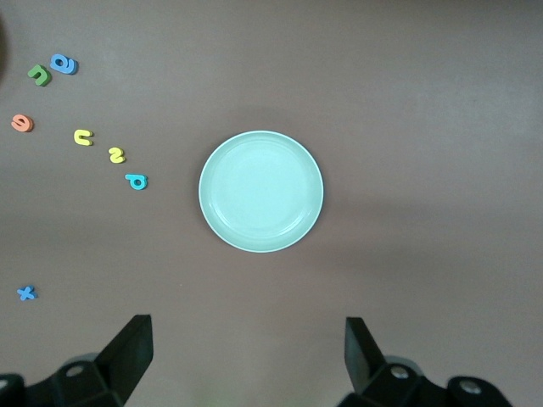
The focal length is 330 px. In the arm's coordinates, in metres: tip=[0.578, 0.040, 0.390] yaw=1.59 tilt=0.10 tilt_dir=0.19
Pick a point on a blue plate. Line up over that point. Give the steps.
Blue plate: pixel (260, 194)
Going straight down, the gripper lands at: (260, 191)
Error right in the image ≈ 0.001 m
Error up in the image ≈ -0.005 m
Image right, in the arm's axes = (cos(yaw), sin(yaw)) = (cos(1.59), sin(1.59)) = (-0.019, 1.000)
Image up, in the arm's axes = (-sin(yaw), cos(yaw)) = (-1.000, -0.019)
Move = error right * image right + error up * image up = 0.001 * (-0.019, 1.000) + (-0.005) * (-1.000, -0.019) = (0.005, 0.001) m
Goal = tip + move = (0.578, 0.040) + (0.005, 0.001) = (0.583, 0.041) m
Distance to move = sqrt(0.005^2 + 0.001^2) = 0.005 m
Lined up before moving (within 0.02 m)? 0.005 < 0.02, so yes
